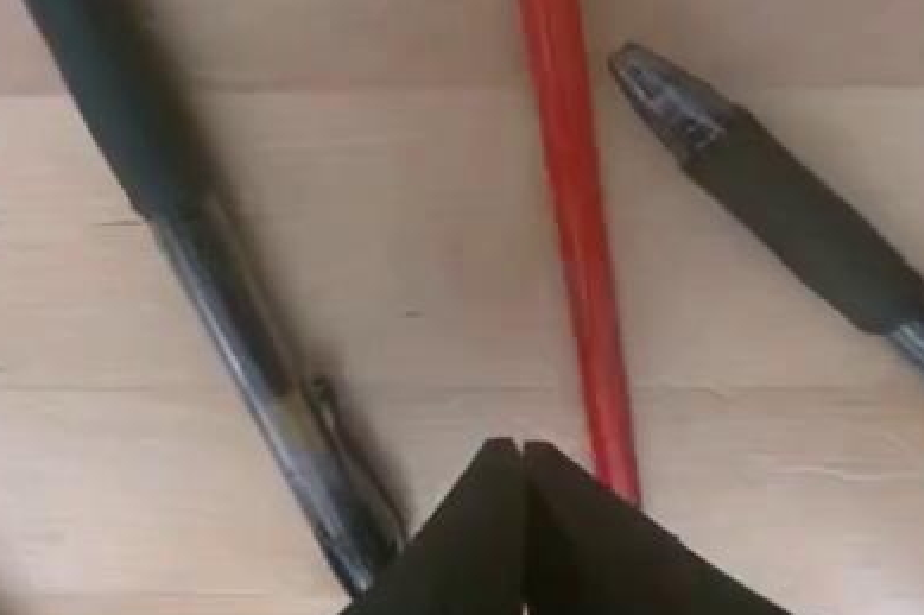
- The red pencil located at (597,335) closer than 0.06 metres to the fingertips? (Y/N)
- Y
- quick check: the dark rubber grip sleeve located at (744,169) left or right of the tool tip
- right
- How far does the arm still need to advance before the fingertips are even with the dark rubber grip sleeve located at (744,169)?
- 6 millimetres
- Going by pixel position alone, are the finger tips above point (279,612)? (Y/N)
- Y
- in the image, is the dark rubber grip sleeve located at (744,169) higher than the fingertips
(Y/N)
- Y
